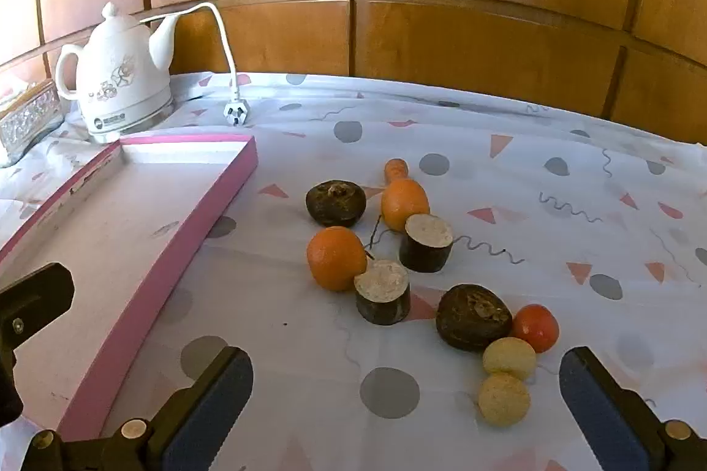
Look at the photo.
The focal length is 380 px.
**Question:** In image pixel coordinates, with x growing rightward, does the smooth orange near (x=334, y=253) have a smaller x value than the white teapot?
A: no
B: yes
**Answer:** A: no

**Question:** Tap the smooth orange near (x=334, y=253) on its right side, camera view. Does the smooth orange near (x=334, y=253) end up farther or closer, relative to the white teapot?
A: farther
B: closer
**Answer:** B: closer

**Question:** Would the camera flash's light be stronger by the time it reached the smooth orange near (x=334, y=253) than at the white teapot?
A: no
B: yes
**Answer:** B: yes

**Question:** After applying np.flipud to the image, which would appear higher, the dark round fruit near (x=337, y=203) or the white teapot?
A: the white teapot
B: the dark round fruit
**Answer:** B: the dark round fruit

**Question:** Would the white teapot need a longer hook than the red tomato near (x=535, y=324) to pull it in to the camera?
A: no
B: yes
**Answer:** B: yes

**Question:** If the dark round fruit near (x=337, y=203) and the red tomato near (x=535, y=324) traded places, would the red tomato near (x=535, y=324) then be on the left or right of the dark round fruit near (x=337, y=203) in the photo?
A: right
B: left
**Answer:** B: left

